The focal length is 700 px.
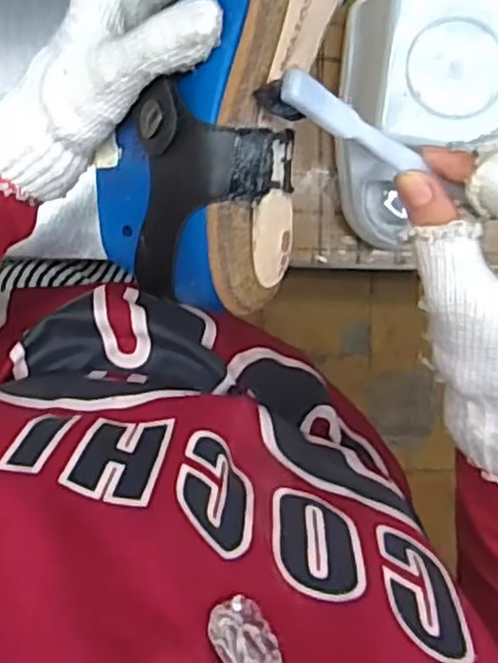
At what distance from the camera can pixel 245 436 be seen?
0.312 meters

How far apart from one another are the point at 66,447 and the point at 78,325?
158 mm

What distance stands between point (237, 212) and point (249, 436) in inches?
3.75

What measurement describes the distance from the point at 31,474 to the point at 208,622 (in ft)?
0.239

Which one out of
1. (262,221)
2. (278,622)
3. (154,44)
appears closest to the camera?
(278,622)

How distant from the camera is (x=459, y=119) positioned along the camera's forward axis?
46.1 centimetres

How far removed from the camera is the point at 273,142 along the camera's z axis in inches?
11.15

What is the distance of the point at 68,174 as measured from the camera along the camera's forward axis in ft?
1.042

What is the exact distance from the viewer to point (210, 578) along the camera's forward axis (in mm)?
232

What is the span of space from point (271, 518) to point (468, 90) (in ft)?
1.046

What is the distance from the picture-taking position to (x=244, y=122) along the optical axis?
0.265 meters

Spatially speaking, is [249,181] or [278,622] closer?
[278,622]

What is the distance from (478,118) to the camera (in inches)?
18.17

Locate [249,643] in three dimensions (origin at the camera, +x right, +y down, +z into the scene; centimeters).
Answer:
(-0.2, 7.8, 21.5)

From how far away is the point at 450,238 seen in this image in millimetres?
293

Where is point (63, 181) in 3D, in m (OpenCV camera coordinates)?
(-0.089, -0.072, 0.321)

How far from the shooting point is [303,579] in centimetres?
25.4

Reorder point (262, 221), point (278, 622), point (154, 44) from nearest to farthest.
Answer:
point (278, 622), point (154, 44), point (262, 221)

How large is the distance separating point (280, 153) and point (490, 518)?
0.189 metres

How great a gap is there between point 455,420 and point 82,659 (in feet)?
0.658

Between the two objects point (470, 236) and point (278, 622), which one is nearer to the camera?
point (278, 622)

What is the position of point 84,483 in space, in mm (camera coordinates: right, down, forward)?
(-56, 48, 248)
